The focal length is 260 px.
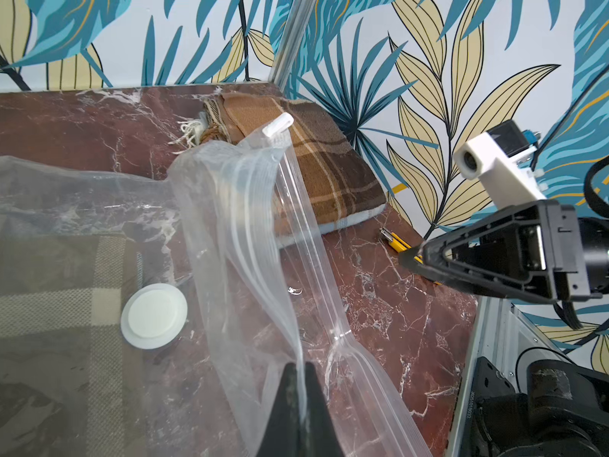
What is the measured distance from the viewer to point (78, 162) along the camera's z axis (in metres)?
0.32

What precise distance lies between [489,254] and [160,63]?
59.8 cm

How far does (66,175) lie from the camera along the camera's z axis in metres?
0.31

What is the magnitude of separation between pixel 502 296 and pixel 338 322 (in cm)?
21.5

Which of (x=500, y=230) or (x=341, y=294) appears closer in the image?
(x=500, y=230)

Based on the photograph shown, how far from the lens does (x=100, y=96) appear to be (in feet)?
1.30

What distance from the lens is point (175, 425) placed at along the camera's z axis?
0.23 metres

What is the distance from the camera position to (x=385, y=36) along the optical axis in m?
0.55

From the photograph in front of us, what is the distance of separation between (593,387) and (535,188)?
0.845ft

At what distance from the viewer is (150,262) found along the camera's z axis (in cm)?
29.7

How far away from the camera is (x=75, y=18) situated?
1.165 feet

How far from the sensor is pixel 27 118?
323 millimetres

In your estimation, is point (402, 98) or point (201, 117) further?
point (402, 98)

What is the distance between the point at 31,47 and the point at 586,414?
2.602ft

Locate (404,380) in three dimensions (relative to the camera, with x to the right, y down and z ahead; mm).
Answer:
(141, 202, 367)

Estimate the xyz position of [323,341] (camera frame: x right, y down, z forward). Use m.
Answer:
(0.024, 0.141, 0.342)
